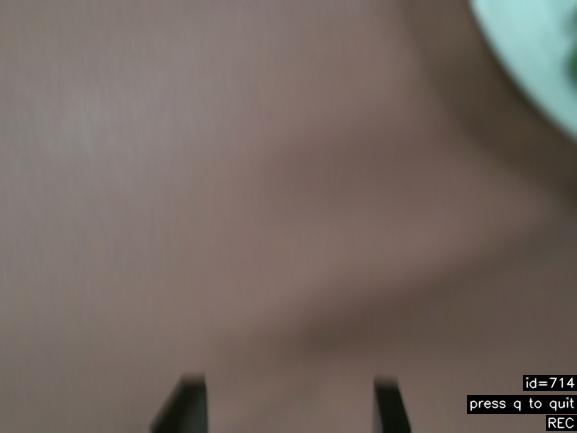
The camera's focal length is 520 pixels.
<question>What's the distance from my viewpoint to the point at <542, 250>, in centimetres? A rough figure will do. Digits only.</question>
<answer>19</answer>
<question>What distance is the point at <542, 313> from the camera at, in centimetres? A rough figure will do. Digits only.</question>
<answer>20</answer>
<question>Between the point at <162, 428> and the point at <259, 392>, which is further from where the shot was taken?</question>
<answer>point at <259, 392></answer>
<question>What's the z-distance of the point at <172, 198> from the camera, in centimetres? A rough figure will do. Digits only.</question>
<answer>20</answer>
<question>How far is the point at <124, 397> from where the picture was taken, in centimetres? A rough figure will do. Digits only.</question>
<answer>22</answer>
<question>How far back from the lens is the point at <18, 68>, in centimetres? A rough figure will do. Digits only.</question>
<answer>20</answer>
